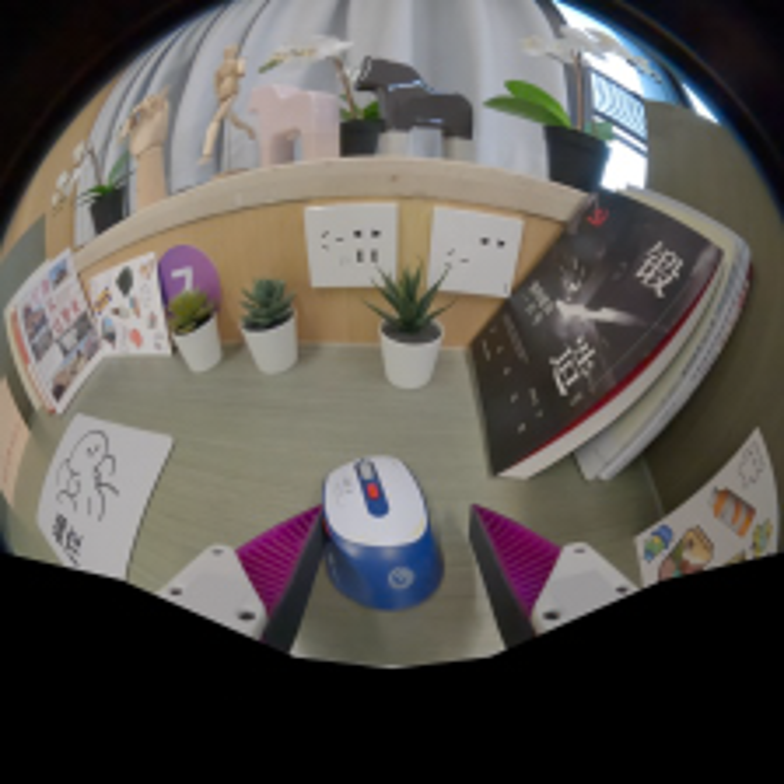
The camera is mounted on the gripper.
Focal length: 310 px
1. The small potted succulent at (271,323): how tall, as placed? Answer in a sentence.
In this pose, the height of the small potted succulent at (271,323) is 91 mm.
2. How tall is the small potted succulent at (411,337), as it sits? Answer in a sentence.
The small potted succulent at (411,337) stands 100 mm high.
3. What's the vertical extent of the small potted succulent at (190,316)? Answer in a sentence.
The small potted succulent at (190,316) stands 86 mm high.
